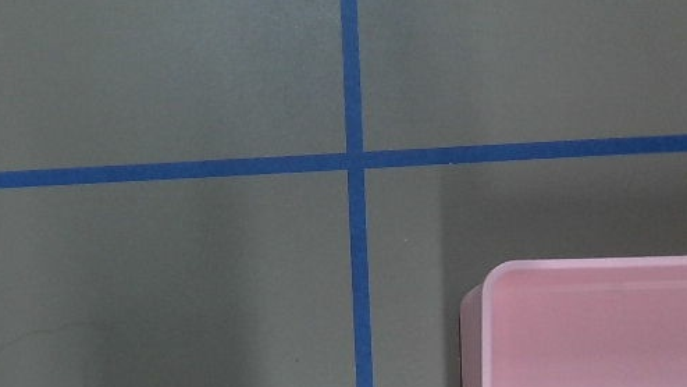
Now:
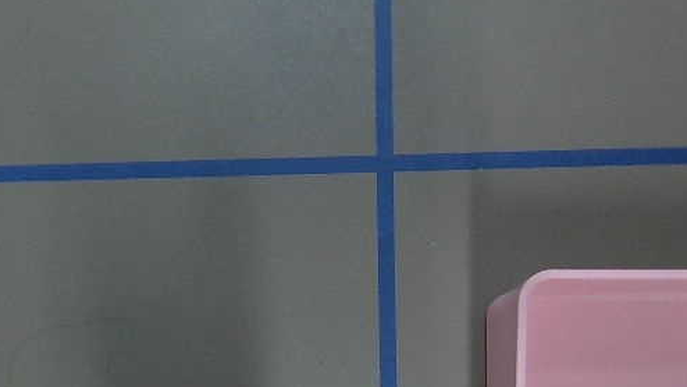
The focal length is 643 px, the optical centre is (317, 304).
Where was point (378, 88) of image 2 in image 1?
[347, 86]
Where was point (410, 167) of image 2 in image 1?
[381, 164]
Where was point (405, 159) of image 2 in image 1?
[375, 156]
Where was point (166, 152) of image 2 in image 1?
[137, 155]
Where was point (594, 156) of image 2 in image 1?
[563, 148]
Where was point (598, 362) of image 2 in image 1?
[573, 353]
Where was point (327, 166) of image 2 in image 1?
[298, 165]
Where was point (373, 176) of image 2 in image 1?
[343, 173]
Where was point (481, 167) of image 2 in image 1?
[451, 162]
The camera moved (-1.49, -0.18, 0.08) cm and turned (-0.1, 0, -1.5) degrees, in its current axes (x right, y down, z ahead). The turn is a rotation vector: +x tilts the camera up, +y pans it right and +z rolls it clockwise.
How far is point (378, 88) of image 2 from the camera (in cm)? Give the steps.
In image 1: (347, 86)
Lens distortion: small
Without the rotation = (347, 86) rotated by (0.1, 0, 1.5) degrees = (353, 86)
Parallax in x = 353 − 378 = -25 px
Pixels from centre = 353 − 317 = 36 px
Depth = (focal length × move right − pixels from centre × move ahead) / parallax = (643 × (-1.49) − 36 × 0.08) / (-25) = (-958.07 − 2.88) / (-25) = -960.95 / (-25) = 38.4 cm
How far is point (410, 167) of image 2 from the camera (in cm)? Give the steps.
In image 1: (381, 164)
Lens distortion: small
Without the rotation = (381, 164) rotated by (0.1, 0, 1.5) degrees = (385, 165)
Parallax in x = 385 − 410 = -25 px
Pixels from centre = 385 − 317 = 68 px
Depth = (focal length × move right − pixels from centre × move ahead) / parallax = (643 × (-1.49) − 68 × 0.08) / (-25) = (-958.07 − 5.44) / (-25) = -963.51 / (-25) = 38.5 cm
